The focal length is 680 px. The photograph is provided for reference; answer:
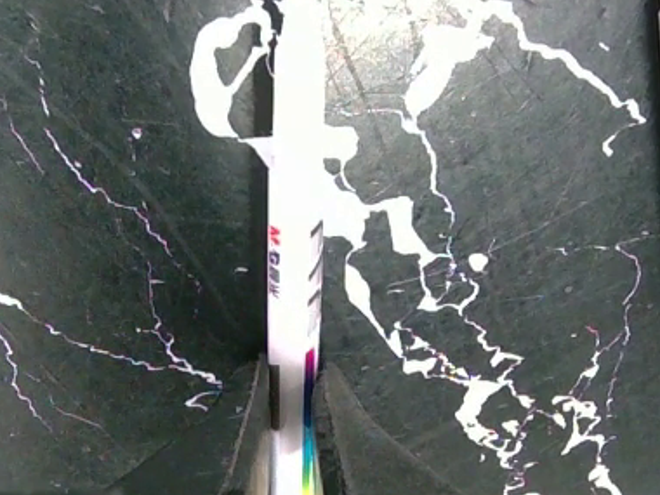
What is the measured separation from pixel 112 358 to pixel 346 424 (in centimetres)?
5.8

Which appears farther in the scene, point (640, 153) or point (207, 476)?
point (640, 153)

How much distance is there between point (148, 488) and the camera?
0.252 feet

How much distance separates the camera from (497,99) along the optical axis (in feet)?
0.431

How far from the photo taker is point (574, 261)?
155mm

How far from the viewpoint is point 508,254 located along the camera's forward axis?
14.9 centimetres

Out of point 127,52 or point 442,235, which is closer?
point 127,52

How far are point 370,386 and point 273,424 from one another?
2.7 centimetres

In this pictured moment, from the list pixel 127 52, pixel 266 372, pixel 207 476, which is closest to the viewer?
pixel 207 476

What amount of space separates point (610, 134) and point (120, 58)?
3.79 inches

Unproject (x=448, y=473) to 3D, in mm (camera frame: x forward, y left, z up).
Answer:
(179, -31, -60)

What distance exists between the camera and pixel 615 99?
13.8 cm

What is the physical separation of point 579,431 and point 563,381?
2.1 cm

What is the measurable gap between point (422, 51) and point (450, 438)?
9.8 centimetres

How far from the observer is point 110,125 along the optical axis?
0.115m

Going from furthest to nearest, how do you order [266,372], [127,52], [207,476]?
[266,372] → [127,52] → [207,476]

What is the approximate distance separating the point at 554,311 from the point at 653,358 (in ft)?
0.124

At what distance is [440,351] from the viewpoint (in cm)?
15.8

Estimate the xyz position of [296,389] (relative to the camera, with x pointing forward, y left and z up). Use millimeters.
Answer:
(138, 7, -29)

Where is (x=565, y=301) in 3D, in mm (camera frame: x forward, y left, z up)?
(160, -54, -13)

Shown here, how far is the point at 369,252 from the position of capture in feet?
0.460

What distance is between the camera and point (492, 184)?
0.140m
